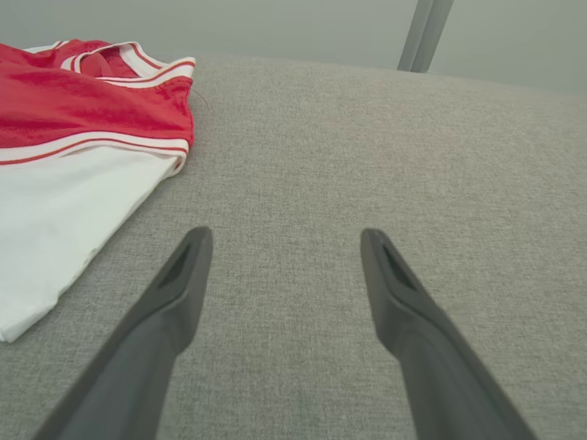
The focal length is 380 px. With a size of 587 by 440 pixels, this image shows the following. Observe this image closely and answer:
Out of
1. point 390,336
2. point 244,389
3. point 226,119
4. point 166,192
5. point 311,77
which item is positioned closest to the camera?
point 390,336

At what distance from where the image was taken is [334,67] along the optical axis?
0.38 m

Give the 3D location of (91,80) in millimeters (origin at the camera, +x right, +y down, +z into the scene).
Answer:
(-128, -89, 232)

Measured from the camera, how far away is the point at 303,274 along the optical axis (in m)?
0.18

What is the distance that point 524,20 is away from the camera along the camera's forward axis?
2.340 ft

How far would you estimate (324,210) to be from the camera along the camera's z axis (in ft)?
0.71

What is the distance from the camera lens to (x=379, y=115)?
304mm

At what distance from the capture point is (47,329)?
0.15 metres

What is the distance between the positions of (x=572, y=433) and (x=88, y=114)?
0.965 ft

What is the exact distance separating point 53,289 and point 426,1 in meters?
0.75

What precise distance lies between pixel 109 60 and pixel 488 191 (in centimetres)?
33.3

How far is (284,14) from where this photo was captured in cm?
66.1

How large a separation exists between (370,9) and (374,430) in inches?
28.13

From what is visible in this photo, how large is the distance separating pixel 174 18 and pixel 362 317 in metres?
0.65

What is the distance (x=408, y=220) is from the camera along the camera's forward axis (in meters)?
0.22

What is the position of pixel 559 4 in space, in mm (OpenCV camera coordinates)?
(490, -397, 695)

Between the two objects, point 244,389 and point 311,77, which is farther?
point 311,77

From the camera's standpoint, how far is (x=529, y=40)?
0.74 meters

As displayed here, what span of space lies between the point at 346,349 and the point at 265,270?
5.2cm

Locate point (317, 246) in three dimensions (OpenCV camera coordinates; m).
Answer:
(0.012, 0.014, 0.197)

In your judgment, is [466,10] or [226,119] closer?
[226,119]

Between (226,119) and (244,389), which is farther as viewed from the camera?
(226,119)

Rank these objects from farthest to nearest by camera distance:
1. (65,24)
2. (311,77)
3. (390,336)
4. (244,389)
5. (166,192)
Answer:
(65,24) > (311,77) > (166,192) > (244,389) > (390,336)
